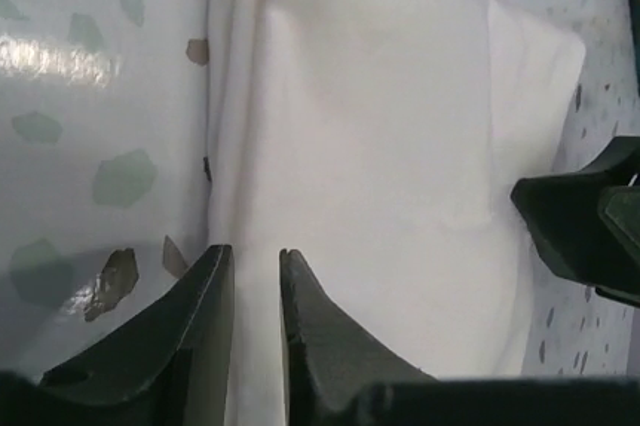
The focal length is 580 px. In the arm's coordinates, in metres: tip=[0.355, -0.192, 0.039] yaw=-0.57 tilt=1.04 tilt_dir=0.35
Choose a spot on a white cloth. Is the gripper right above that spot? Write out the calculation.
White cloth: pixel (385, 100)
Where the gripper would land: (185, 242)
Offset right in the picture ≈ 0.082 m
Offset up in the picture ≈ 0.042 m
Picture right, in the arm's axes = (cos(yaw), sin(yaw)) = (cos(-0.57), sin(-0.57)) = (0.842, -0.540)
Picture up, in the arm's axes = (-sin(yaw), cos(yaw)) = (0.540, 0.842)
Move = offset right · picture right + offset up · picture up = 0.082 · (0.842, -0.540) + 0.042 · (0.540, 0.842) = (0.092, -0.009) m
Goal = tip + move = (0.355, -0.192) + (0.092, -0.009) = (0.447, -0.201) m
Length of the move = √(0.092² + (-0.009)²) = 0.092 m
Lined up (within 0.02 m)? 0.092 ≥ 0.02, so no
